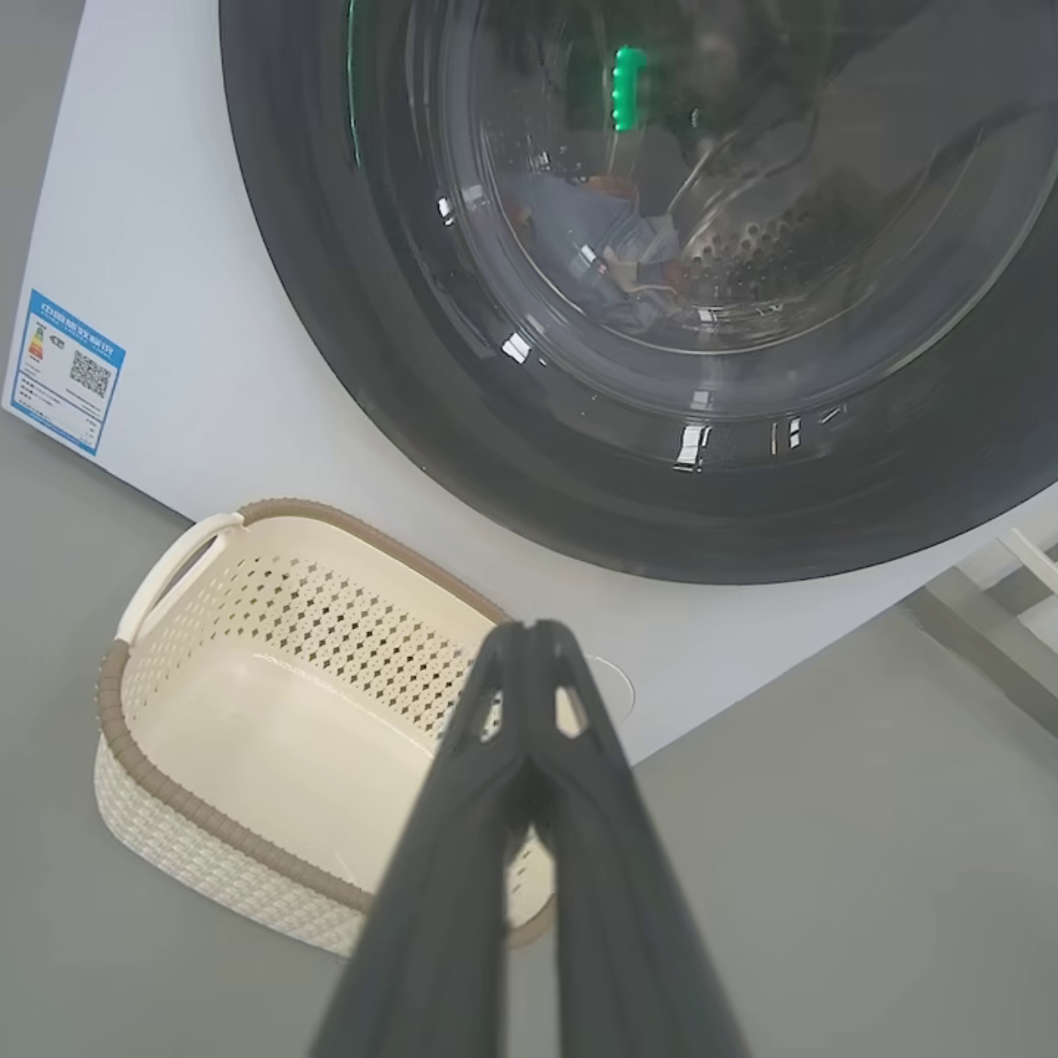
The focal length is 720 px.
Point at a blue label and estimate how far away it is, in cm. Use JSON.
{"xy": [65, 372], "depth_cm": 49.7}
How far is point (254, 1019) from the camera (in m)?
0.422
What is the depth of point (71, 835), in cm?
42.0
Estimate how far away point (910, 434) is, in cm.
40.4
